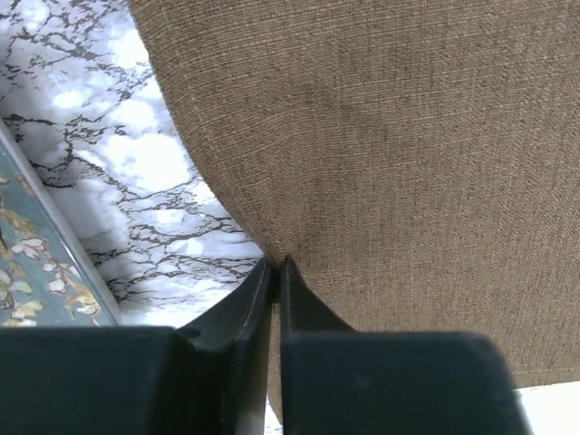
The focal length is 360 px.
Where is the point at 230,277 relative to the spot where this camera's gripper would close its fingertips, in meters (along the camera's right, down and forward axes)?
(-0.020, 0.006, 0.005)

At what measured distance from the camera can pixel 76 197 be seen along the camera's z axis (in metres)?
0.132

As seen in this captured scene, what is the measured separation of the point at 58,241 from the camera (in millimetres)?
137

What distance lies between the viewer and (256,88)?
11.2cm

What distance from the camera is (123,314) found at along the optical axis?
163 mm

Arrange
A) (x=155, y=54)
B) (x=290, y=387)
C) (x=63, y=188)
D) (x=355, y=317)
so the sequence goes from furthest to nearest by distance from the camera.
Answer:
(x=355, y=317)
(x=63, y=188)
(x=155, y=54)
(x=290, y=387)

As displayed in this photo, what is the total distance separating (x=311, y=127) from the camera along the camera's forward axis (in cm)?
12.0

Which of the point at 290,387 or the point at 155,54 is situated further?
the point at 155,54

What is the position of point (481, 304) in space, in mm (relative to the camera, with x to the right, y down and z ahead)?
(87, 38, 162)

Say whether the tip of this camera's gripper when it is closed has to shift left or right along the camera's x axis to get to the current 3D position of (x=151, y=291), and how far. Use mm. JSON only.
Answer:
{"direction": "left", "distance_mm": 56}

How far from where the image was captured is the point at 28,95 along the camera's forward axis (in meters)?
0.113

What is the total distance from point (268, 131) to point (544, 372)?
0.642ft

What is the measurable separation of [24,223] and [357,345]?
146 millimetres

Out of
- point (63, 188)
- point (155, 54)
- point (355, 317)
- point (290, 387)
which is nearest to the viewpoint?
point (290, 387)

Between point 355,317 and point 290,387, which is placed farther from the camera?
point 355,317

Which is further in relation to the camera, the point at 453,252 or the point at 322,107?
the point at 453,252

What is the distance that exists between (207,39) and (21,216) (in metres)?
0.096

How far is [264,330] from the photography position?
0.281ft

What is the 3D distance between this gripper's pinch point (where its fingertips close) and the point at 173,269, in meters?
0.044

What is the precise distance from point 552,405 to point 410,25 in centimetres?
23.4

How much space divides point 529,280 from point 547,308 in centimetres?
2.3

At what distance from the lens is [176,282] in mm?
155

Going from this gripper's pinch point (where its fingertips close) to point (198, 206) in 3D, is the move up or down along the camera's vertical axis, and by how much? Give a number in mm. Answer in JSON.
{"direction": "up", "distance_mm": 25}

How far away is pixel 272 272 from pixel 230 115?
0.056m

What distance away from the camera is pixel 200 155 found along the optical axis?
4.80 inches

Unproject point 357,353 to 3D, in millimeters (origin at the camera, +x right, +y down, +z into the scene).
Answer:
(6, 12, 33)

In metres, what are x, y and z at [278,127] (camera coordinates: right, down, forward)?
(-0.005, -0.032, 0.119)
